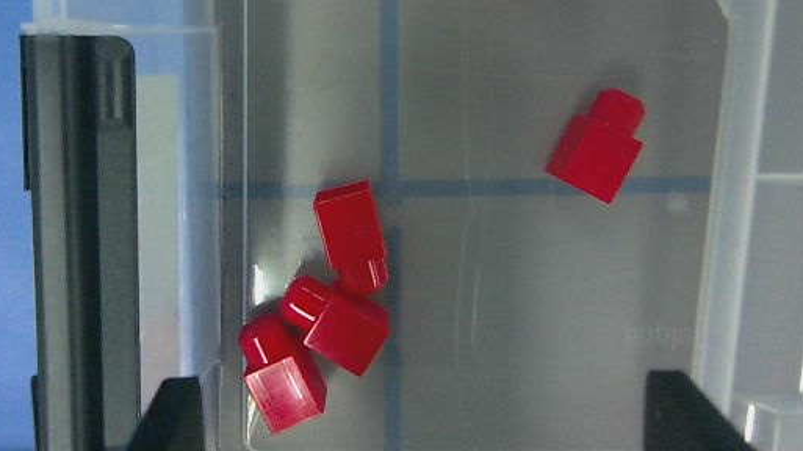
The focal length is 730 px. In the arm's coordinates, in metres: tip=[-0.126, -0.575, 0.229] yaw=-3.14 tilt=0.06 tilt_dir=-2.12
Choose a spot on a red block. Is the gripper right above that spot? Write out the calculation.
Red block: at (597, 152)
Spot straight below the gripper: (377, 211)
Gap right in the picture ≈ 0.113 m
Gap up in the picture ≈ 0.029 m
Picture right, in the arm's axes = (cos(yaw), sin(yaw)) = (cos(-3.14), sin(-3.14)) = (-1.000, -0.002)
Picture up, in the arm's axes = (-sin(yaw), cos(yaw)) = (0.002, -1.000)
Move = gap right * picture right + gap up * picture up = 0.113 * (-1.000, -0.002) + 0.029 * (0.002, -1.000) = (-0.113, -0.029) m
Goal = tip + move = (-0.126, -0.575) + (-0.113, -0.029) = (-0.239, -0.604) m
Length of the move = sqrt((-0.113)^2 + (-0.029)^2) = 0.117 m
Lined up (within 0.02 m)? 0.117 >= 0.02, so no
